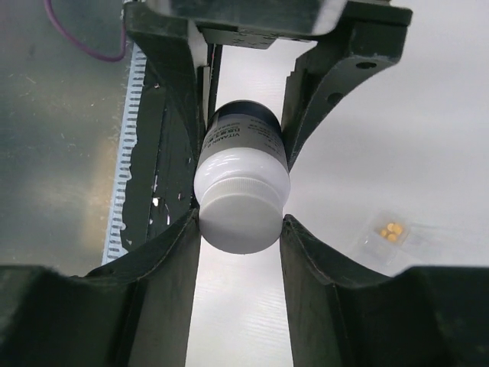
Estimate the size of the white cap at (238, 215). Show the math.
Real size ≈ 3.7 cm
Edge pixels: (199, 215), (282, 215)
Size in pixels = 282 − 199 = 83 px
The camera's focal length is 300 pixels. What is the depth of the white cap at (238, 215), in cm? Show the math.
Depth = focal length × real size / size in pixels = 300 × 3.7 / 83 = 13.4 cm
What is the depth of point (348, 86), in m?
0.14
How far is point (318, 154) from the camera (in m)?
0.40
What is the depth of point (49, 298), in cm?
4.1
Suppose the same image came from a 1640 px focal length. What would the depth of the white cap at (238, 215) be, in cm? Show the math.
Depth = focal length × real size / size in pixels = 1640 × 3.7 / 83 = 73.1 cm
